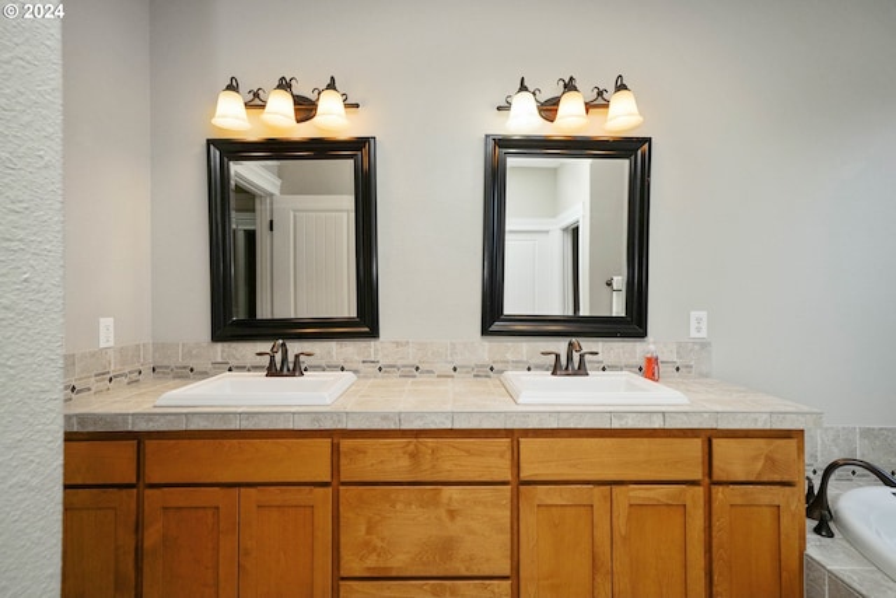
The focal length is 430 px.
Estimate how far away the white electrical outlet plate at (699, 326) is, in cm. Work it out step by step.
Opposite edges: (698, 310), (698, 338)
Physical size ≈ 13.2 cm
Size in pixels = 338 - 310 = 28 px
Depth = focal length · physical size / size in pixels = 430 · 13.2 / 28 = 202.7 cm
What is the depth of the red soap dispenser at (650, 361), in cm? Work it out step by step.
Opposite edges: (651, 341), (651, 380)
Physical size ≈ 17.6 cm
Size in pixels = 380 - 341 = 39 px
Depth = focal length · physical size / size in pixels = 430 · 17.6 / 39 = 194.1 cm
